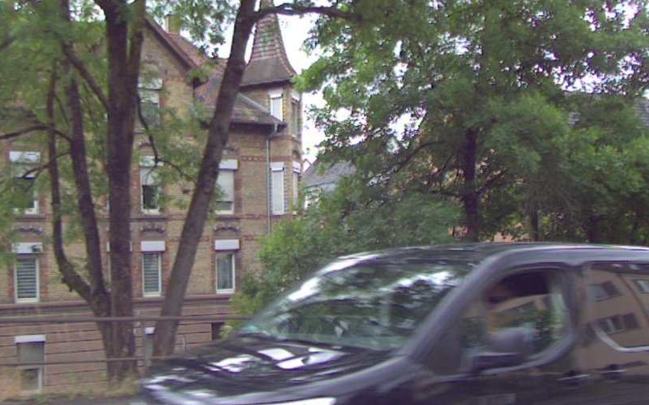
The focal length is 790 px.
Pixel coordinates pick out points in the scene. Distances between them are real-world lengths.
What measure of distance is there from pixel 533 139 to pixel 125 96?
7387mm

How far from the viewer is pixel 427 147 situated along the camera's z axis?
2041 centimetres

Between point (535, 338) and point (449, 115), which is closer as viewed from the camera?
point (535, 338)

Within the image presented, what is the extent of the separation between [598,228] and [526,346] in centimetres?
1597

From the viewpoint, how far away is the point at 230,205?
108 ft

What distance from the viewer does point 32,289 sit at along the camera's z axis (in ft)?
91.3

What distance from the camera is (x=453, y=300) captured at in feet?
21.1

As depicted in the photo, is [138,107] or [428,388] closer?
[428,388]

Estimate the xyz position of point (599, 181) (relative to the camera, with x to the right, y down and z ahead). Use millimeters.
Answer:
(5647, -361, 17758)

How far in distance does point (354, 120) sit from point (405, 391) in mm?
15395

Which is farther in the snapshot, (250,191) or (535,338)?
(250,191)

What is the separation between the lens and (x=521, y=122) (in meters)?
15.0

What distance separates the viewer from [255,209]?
33.4 m

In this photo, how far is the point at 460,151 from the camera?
1976cm

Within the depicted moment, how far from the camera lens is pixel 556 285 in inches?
215

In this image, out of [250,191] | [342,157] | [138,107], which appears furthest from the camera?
[250,191]

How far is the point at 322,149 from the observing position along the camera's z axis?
66.4ft

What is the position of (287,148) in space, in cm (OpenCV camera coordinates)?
(-165, -216, 3399)

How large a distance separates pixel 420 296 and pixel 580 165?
10826 mm

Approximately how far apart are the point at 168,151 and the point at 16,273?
14.3m

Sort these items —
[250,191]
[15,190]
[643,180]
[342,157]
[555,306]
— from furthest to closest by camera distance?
[250,191] > [342,157] > [643,180] > [15,190] > [555,306]

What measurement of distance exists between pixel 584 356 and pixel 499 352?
1.74 ft

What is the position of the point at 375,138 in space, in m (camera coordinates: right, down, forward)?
(1.29, -1.65, 22.08)
